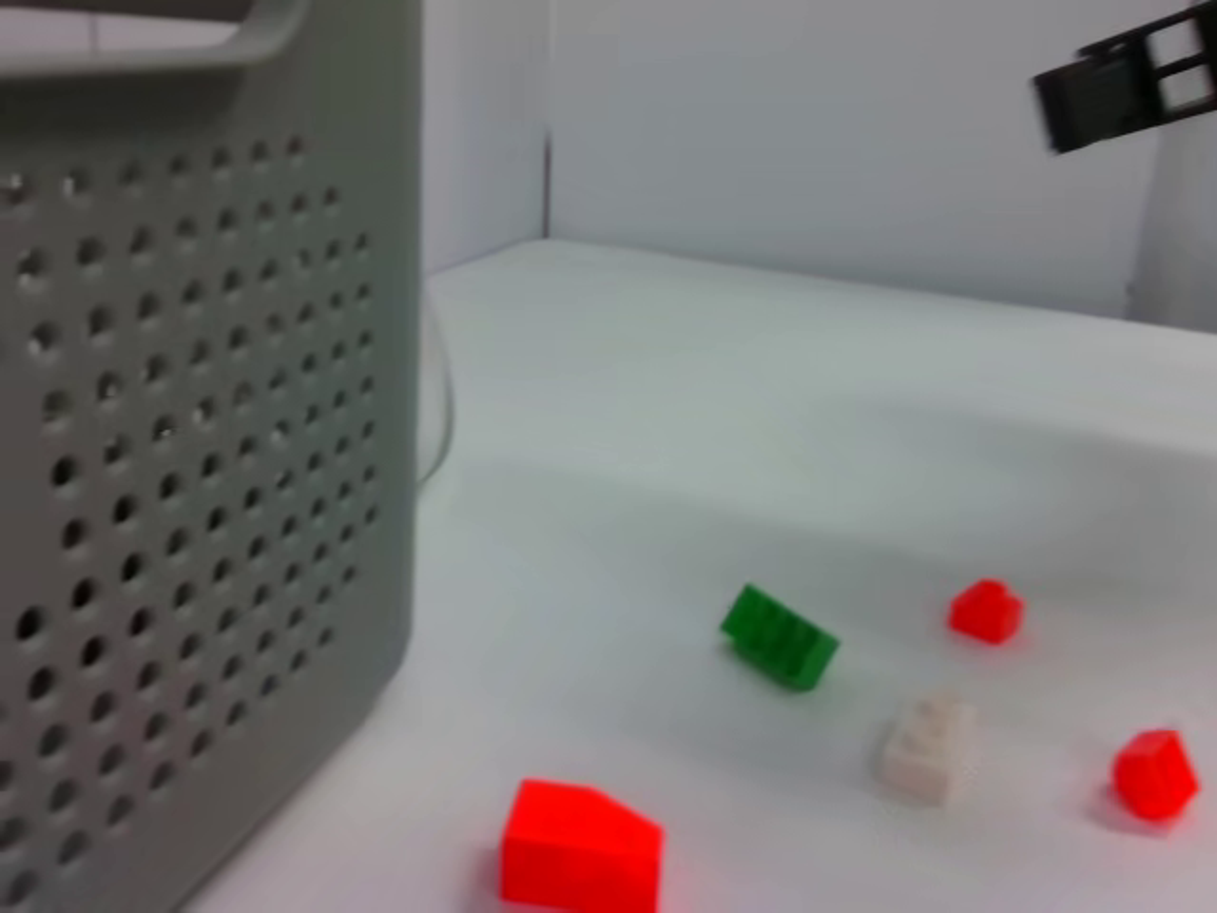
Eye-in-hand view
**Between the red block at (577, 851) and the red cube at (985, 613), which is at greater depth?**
red cube

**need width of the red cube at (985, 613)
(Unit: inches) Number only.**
0.7

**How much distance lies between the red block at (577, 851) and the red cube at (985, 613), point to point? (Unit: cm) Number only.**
16.6

